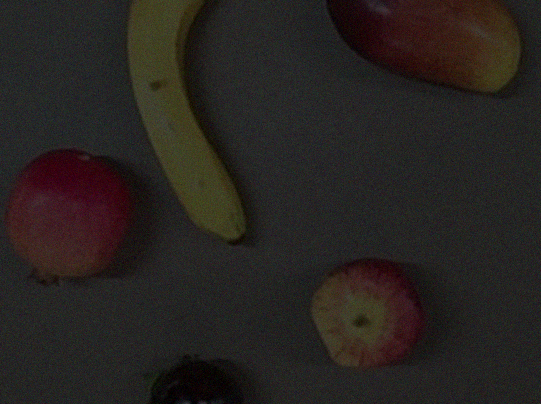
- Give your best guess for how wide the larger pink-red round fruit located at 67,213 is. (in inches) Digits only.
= 2.8
